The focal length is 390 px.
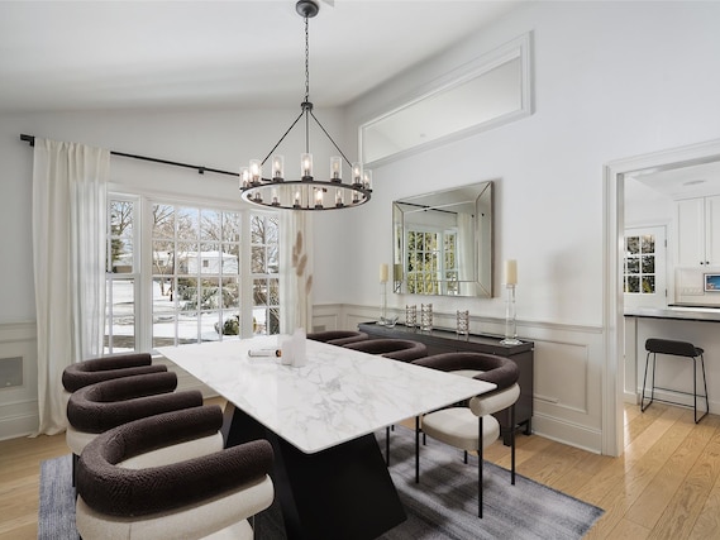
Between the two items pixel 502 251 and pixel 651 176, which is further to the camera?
pixel 651 176

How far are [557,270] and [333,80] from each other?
2970 mm

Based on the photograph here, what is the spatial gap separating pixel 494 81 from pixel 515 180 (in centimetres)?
96

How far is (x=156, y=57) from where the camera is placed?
9.25 ft

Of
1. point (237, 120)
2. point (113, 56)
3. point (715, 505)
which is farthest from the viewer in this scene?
point (237, 120)

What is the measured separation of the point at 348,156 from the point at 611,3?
10.1ft

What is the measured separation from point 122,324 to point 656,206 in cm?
685

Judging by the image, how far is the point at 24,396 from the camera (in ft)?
10.4

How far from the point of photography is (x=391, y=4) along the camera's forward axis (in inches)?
116

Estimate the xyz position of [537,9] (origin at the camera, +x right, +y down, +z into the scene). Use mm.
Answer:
(1439, -2117, 3153)

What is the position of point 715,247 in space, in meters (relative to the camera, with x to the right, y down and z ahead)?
(4.58, -0.29, 5.00)

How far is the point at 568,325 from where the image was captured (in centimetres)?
296

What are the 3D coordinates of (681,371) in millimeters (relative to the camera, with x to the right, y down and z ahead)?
(3035, 957, 3667)

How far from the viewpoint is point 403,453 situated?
9.20 feet

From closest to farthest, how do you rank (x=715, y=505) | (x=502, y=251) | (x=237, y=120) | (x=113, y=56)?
(x=715, y=505) < (x=113, y=56) < (x=502, y=251) < (x=237, y=120)

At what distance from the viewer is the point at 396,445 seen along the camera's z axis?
2930 millimetres

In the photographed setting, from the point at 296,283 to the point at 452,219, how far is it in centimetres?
200

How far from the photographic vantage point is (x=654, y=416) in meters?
3.45

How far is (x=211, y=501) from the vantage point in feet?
3.84

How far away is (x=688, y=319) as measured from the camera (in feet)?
11.1

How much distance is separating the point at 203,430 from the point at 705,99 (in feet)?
11.0

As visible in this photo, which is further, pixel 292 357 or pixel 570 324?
pixel 570 324

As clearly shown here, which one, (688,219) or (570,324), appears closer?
(570,324)
